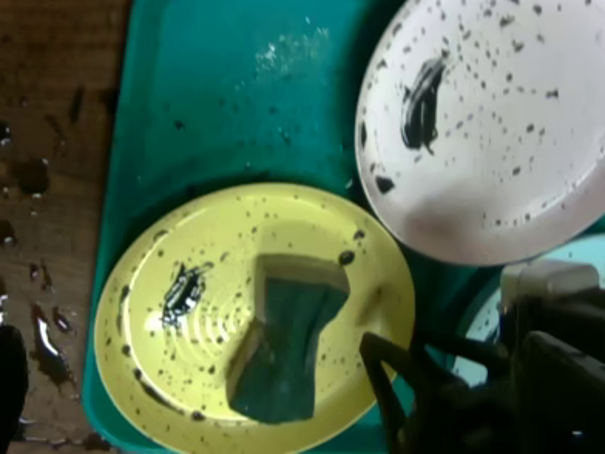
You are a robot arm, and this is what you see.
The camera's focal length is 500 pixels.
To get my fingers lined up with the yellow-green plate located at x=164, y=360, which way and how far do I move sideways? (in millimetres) About 64 mm left.
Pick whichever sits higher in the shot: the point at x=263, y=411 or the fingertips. The fingertips are higher in the shot.
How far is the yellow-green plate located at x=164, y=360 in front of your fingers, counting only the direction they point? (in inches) It's 6.0 in.
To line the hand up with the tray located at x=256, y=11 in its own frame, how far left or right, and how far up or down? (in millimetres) Move 6 mm left and 36 mm up.
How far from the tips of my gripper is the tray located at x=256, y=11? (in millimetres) roughly 198 mm
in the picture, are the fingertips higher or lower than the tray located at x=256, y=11 In the picture, the fingertips appear lower than the tray located at x=256, y=11.
